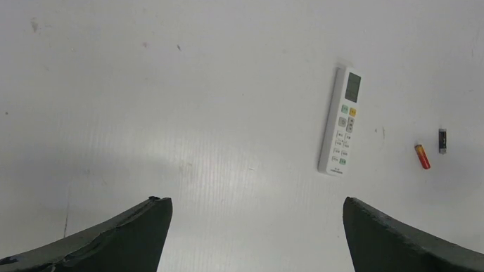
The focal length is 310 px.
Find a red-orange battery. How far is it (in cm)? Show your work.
Position in the image: (421, 156)
Opposite edges: (417, 144), (427, 169)
Span in pixels = √((427 - 417)² + (169 - 144)²) = 27 px
Physical span ≈ 4.5 cm
Depth = focal length · physical span / span in pixels = 310 · 4.5 / 27 = 51.7 cm
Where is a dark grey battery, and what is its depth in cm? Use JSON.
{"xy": [442, 140], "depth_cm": 50.8}
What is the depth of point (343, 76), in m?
0.422
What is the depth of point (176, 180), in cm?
34.3
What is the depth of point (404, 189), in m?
0.481
